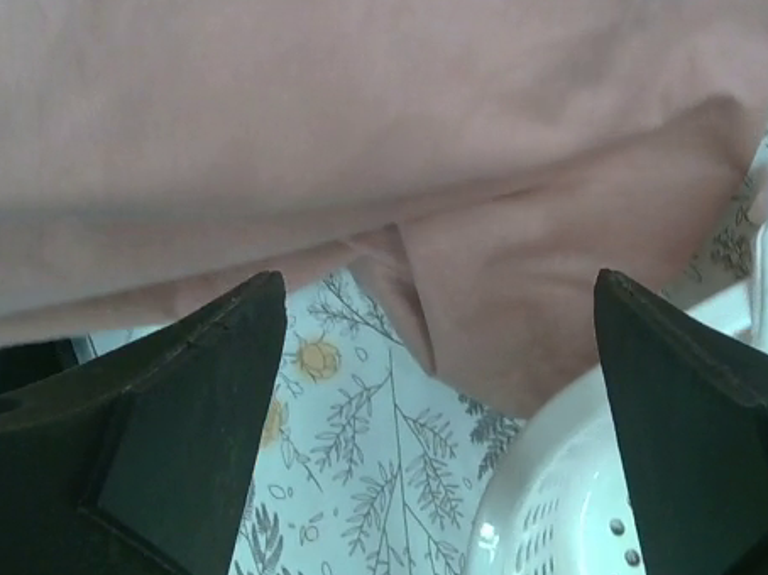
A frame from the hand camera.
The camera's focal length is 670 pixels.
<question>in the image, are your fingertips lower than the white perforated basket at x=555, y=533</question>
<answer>no</answer>
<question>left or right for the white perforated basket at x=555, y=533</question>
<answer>right</answer>
